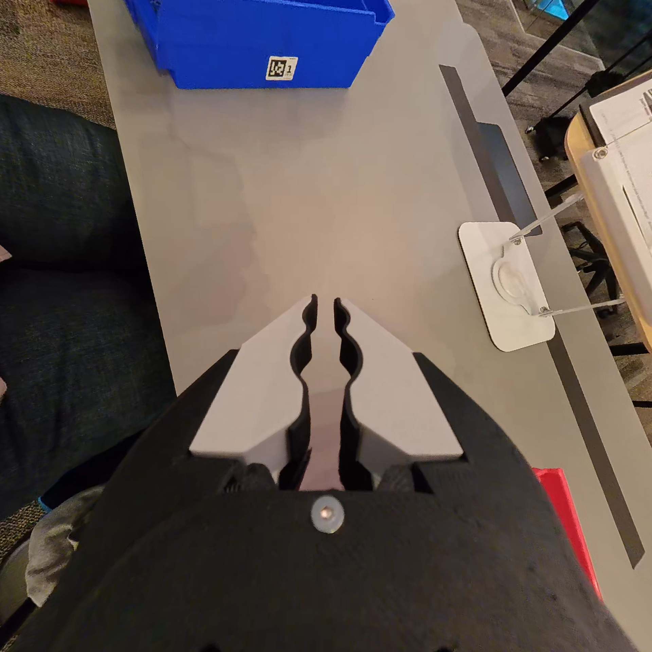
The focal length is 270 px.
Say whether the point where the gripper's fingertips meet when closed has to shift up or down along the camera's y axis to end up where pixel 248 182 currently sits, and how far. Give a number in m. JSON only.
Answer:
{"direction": "up", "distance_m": 0.163}

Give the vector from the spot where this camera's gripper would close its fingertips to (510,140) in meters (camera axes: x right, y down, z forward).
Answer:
(0.397, -0.385, 0.437)

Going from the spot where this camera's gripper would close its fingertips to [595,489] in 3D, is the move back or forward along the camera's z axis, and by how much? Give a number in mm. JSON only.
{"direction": "forward", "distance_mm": 292}

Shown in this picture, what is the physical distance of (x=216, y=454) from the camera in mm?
63

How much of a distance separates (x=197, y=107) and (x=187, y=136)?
0.05 meters

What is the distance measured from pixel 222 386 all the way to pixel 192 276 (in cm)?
24.9

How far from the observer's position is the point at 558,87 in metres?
2.37

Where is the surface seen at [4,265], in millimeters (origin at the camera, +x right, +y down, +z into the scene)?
(-325, -61, 277)

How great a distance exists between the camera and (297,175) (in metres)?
0.37

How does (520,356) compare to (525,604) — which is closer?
(525,604)

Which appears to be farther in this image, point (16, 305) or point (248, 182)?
point (248, 182)

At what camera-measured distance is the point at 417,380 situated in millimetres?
83

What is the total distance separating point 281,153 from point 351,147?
118 millimetres

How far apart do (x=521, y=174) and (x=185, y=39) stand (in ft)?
2.05

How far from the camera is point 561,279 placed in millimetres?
544

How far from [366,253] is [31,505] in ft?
3.37

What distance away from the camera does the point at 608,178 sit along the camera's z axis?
304 millimetres

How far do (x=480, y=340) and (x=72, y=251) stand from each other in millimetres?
548

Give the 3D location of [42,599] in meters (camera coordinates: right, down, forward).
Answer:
(-0.435, 0.420, 0.420)

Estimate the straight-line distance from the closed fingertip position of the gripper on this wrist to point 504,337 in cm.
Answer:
40.9

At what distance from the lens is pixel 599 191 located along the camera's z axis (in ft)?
1.03

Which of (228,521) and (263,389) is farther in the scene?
(263,389)

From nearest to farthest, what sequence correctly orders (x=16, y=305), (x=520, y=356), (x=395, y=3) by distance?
(x=16, y=305)
(x=520, y=356)
(x=395, y=3)

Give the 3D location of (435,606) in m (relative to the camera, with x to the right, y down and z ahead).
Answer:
(0.016, 0.041, 0.040)

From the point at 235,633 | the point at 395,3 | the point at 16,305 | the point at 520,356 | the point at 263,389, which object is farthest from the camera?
the point at 395,3

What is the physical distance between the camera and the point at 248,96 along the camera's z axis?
1.208ft

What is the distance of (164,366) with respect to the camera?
1.060 ft
